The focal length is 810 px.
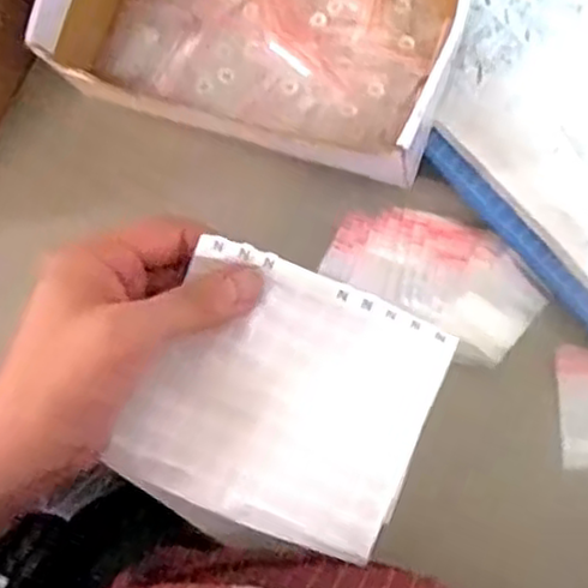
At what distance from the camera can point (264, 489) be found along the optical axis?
0.351 meters

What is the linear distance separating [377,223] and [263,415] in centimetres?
16.5

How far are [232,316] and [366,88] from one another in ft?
0.607

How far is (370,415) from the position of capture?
347 mm

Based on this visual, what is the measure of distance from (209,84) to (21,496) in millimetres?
261

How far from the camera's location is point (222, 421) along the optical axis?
35.3 centimetres

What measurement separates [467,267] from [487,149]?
72mm

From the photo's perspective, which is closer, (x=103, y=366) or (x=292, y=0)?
(x=103, y=366)

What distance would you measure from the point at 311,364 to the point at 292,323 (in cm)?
2.0

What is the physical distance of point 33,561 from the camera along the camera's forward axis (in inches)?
19.83

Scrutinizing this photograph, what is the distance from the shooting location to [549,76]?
48.1 cm

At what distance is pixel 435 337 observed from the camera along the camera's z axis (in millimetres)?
354

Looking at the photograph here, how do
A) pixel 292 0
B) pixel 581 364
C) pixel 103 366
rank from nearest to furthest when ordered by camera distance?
pixel 103 366 → pixel 581 364 → pixel 292 0

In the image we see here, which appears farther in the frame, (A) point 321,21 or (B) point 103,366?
(A) point 321,21

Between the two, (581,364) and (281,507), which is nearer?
(281,507)

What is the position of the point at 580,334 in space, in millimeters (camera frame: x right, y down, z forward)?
(167, 24, 454)

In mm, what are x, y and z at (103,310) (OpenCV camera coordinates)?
(-75, 6, 334)

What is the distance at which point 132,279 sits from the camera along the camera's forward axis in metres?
0.354

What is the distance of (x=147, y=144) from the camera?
497mm

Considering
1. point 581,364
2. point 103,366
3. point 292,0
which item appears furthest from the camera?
point 292,0

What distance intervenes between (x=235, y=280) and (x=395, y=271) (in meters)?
0.135

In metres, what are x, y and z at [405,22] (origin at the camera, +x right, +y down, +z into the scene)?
(0.067, -0.165, 0.483)

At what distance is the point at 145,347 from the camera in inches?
13.64
